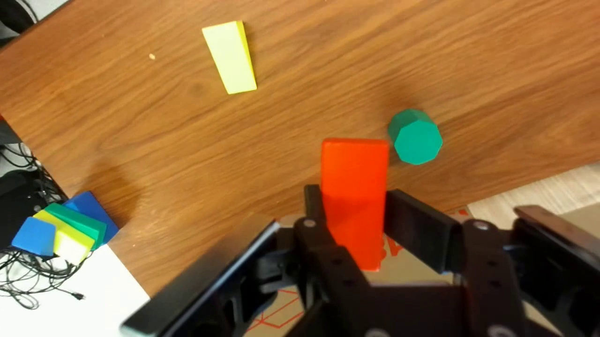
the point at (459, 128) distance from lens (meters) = 0.327
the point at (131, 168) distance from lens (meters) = 0.382
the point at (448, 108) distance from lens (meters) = 0.320
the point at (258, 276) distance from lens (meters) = 0.116
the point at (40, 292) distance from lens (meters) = 1.623
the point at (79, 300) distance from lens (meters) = 1.623
